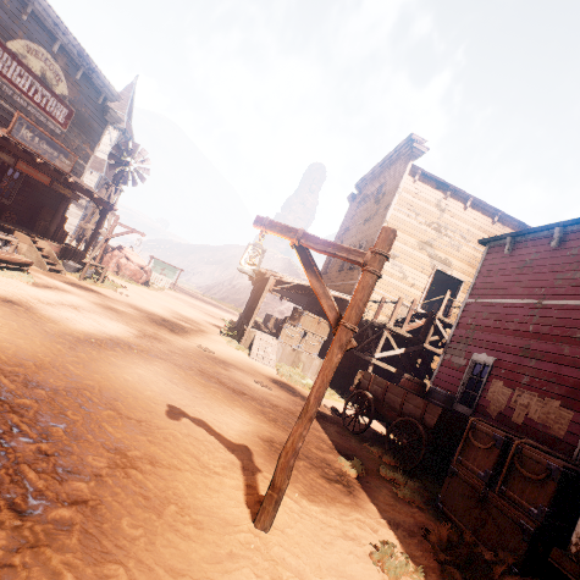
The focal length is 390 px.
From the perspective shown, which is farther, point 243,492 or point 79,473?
point 243,492

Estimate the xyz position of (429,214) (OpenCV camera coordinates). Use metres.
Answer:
(6.72, -3.64, 18.85)

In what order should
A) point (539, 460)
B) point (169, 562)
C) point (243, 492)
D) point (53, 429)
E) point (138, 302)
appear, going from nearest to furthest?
1. point (169, 562)
2. point (53, 429)
3. point (243, 492)
4. point (539, 460)
5. point (138, 302)

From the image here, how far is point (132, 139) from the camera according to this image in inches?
1755

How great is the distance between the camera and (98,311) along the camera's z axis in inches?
456

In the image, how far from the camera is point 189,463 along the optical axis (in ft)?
15.5

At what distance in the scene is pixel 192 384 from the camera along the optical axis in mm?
8262

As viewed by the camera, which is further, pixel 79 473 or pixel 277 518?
pixel 277 518

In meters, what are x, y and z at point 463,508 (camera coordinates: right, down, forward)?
(2.90, 3.66, 6.46)

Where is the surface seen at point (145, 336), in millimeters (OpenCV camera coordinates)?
(-4073, 1319, 11070)

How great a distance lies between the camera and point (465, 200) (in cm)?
1915

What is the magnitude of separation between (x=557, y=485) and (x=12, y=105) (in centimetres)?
1965

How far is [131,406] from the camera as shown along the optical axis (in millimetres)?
5694

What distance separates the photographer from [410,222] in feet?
61.4

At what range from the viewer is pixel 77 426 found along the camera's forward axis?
4.42 meters

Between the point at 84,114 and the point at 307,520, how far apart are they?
20.5 metres

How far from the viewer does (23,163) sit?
14.0 metres

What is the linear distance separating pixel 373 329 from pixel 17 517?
565 inches

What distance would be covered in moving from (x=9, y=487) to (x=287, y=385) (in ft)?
34.7

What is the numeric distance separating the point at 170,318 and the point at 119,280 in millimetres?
9236

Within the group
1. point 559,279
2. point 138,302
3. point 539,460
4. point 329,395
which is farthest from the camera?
point 138,302

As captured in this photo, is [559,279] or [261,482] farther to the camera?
[559,279]

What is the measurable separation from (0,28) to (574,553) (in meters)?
19.5
